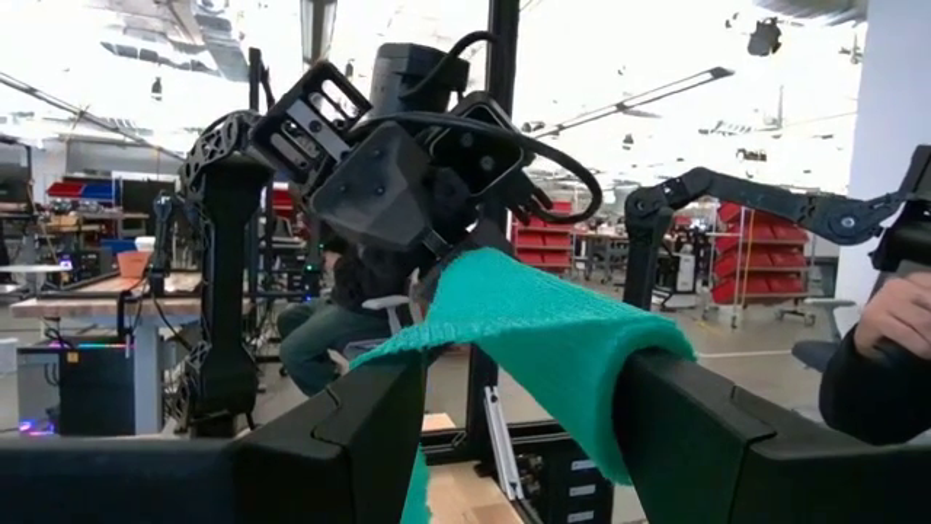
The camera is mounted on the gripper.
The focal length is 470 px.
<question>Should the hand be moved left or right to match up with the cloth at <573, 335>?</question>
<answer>Right</answer>
